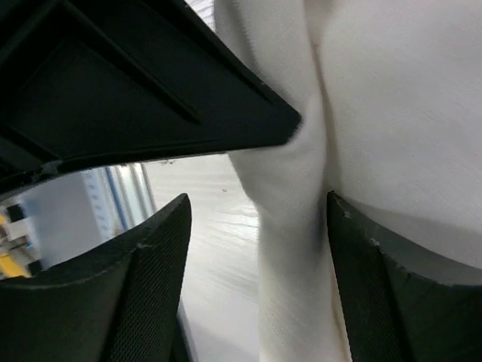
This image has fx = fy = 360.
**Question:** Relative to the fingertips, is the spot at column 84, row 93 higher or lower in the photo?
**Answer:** The spot at column 84, row 93 is higher in the photo.

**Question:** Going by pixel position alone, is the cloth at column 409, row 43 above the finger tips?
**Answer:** Yes.

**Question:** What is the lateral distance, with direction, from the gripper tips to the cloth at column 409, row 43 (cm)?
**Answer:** About 4.8 centimeters to the right, I think.

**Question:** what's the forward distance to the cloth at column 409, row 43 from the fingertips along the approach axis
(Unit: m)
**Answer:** I'd say 0.018 meters.

